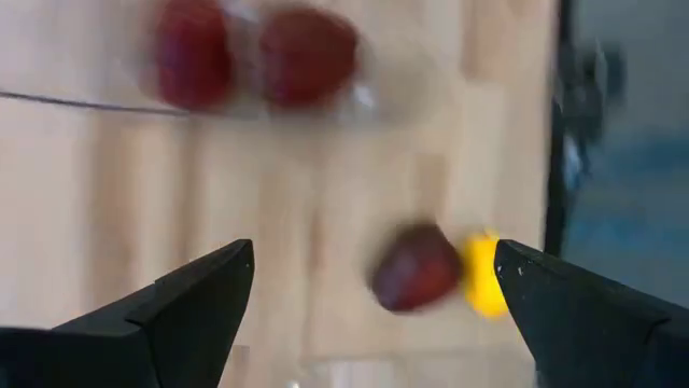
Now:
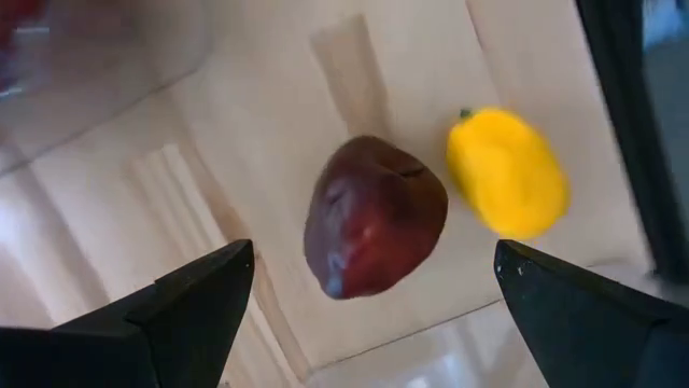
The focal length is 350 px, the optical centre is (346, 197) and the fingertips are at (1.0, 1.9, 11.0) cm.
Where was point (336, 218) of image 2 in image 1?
[411, 260]
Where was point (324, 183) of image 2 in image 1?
[408, 235]
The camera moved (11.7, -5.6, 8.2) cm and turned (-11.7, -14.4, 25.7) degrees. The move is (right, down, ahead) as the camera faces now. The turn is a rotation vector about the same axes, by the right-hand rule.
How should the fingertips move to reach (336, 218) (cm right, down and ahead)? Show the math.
Same point in image 1: (411, 260)
Lens distortion: small
With the camera's turn undone = (411, 260) rotated by (11.7, 14.4, -25.7) degrees = (512, 134)
Disparity in x = 512 - 336 = 176 px
Pixels from centre = 512 - 346 = 166 px
Depth = (focal length * move right - pixels from centre * move ahead) / disparity = (350 * 11.7 - 166 * 8.2) / 176 = (4095 - 1361.2) / 176 = 2733.8 / 176 = 15.5 cm
Right of the camera = (x - centre x) * depth / focal length = (336 - 346) * 15.5 / 350 = -0.4 cm
Down from the camera = (y - centre y) * depth / focal length = (218 - 197) * 15.5 / 350 = 0.9 cm
Offset = (right, down, depth) - fingertips = (-0.4, 0.9, 15.5) - (1.0, 1.9, 11.0) = (-1.4, -1.0, 4.5) cm
If I closed now, would that point be between the fingertips? no
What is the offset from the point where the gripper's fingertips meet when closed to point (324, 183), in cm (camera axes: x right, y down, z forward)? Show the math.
Same point in image 1: (408, 235)
Lens distortion: small
With the camera's turn undone = (408, 235) rotated by (11.7, 14.4, -25.7) degrees = (498, 111)
Disparity in x = 498 - 324 = 174 px
Pixels from centre = 498 - 346 = 152 px
Depth = (focal length * move right - pixels from centre * move ahead) / disparity = (350 * 11.7 - 152 * 8.2) / 174 = (4095 - 1246.4) / 174 = 2848.6 / 174 = 16.4 cm
Right of the camera = (x - centre x) * depth / focal length = (324 - 346) * 16.4 / 350 = -1.0 cm
Down from the camera = (y - centre y) * depth / focal length = (183 - 197) * 16.4 / 350 = -0.7 cm
Offset = (right, down, depth) - fingertips = (-1.0, -0.7, 16.4) - (1.0, 1.9, 11.0) = (-2.0, -2.6, 5.4) cm
If I closed now, would that point be between the fingertips? no
